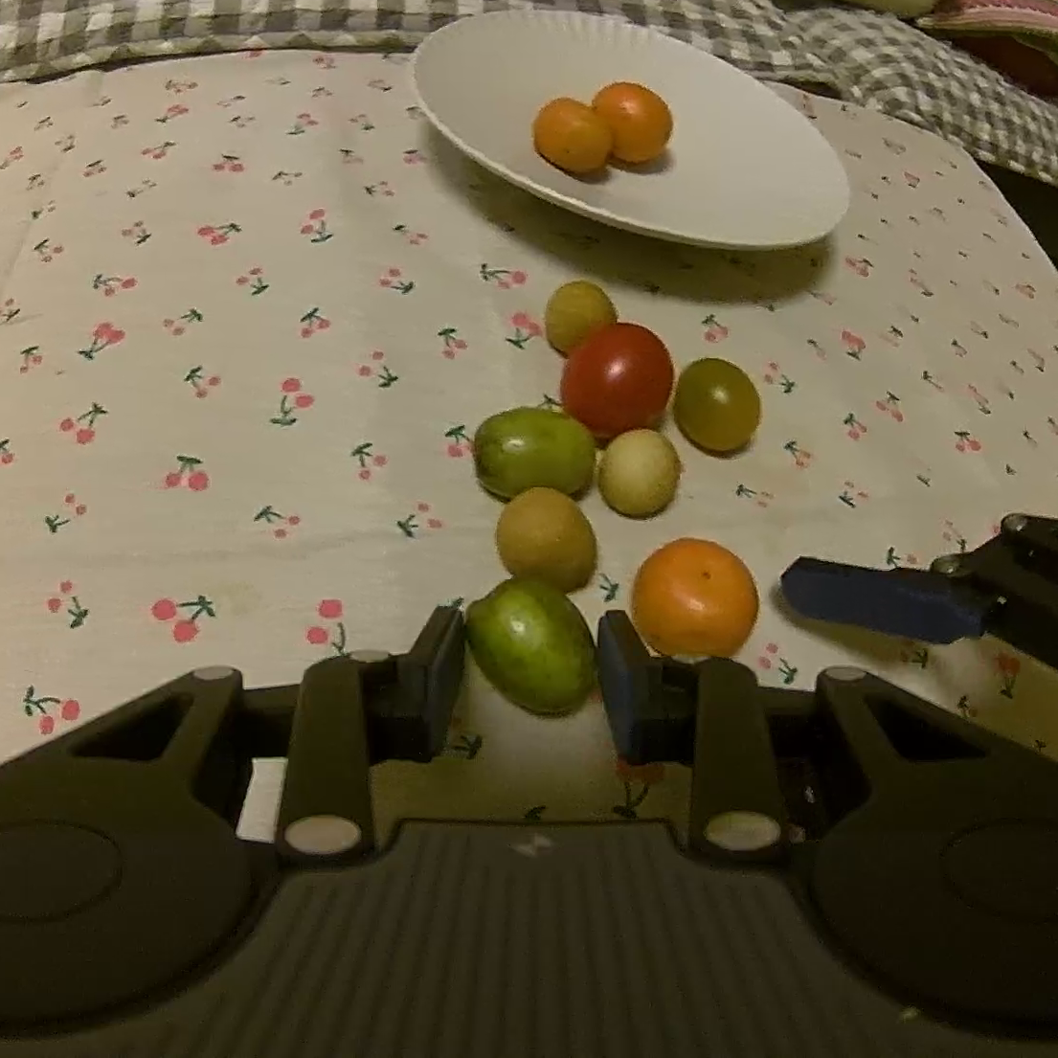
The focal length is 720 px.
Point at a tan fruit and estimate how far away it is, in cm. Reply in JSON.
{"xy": [546, 537], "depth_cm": 18.8}
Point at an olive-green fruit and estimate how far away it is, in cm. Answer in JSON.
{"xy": [717, 403], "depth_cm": 23.4}
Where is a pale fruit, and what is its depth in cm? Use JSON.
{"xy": [639, 470], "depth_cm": 21.3}
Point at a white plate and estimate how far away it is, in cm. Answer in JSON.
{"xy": [732, 195], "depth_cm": 32.2}
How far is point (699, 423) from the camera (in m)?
0.236
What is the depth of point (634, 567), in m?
0.211
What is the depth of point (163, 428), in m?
0.203
